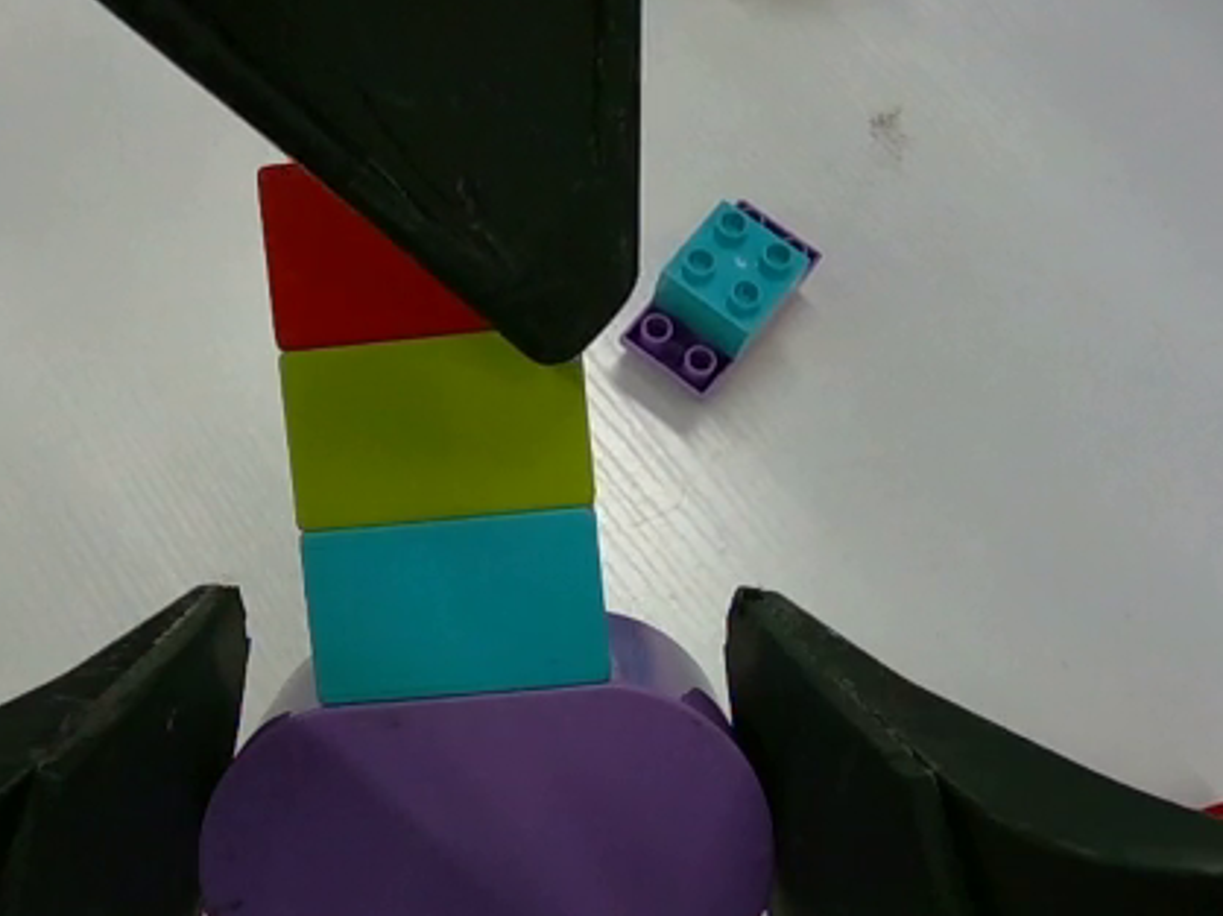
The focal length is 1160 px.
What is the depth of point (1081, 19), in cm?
40.6
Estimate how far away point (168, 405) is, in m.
0.355
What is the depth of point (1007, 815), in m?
0.074
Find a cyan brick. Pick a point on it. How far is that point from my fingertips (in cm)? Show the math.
Where the fingertips would meet: pixel (481, 613), depth ≈ 14.9 cm
Cyan brick: pixel (718, 294), depth ≈ 32.8 cm
Ahead = object depth - fingertip depth = 32.8 - 14.9 = 17.9 cm
Right of the fingertips ≈ 6.7 cm
Down from the fingertips ≈ -6.6 cm
Distance = √(ahead² + right² + down²) = √(17.9² + 6.7² + (-6.6)²) = 20.2 cm
